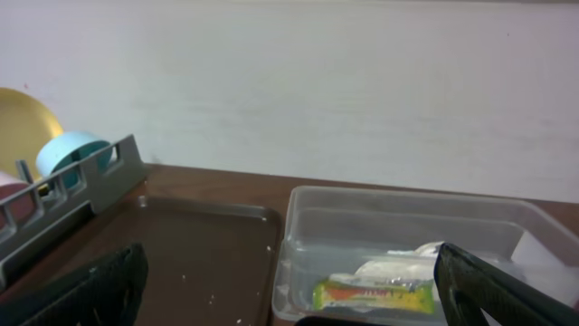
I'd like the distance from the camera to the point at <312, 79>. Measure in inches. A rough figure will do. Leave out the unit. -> 22
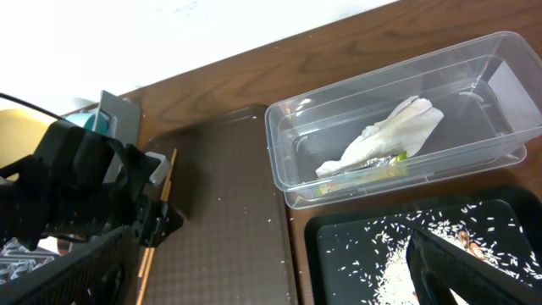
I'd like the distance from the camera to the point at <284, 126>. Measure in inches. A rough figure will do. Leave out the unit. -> 17
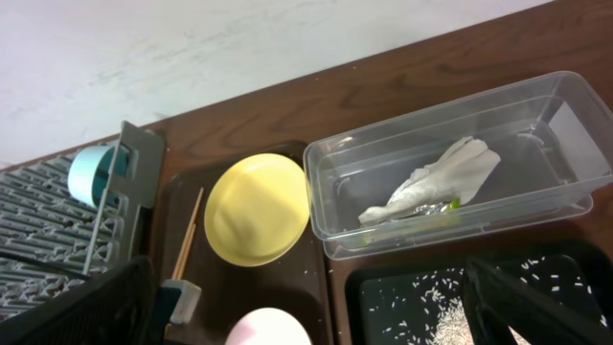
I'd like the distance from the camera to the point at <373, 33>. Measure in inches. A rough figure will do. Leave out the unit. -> 21
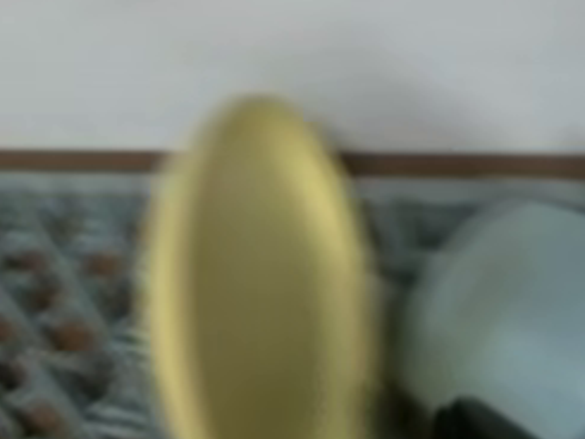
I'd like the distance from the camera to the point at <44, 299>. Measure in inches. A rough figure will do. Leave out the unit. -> 19
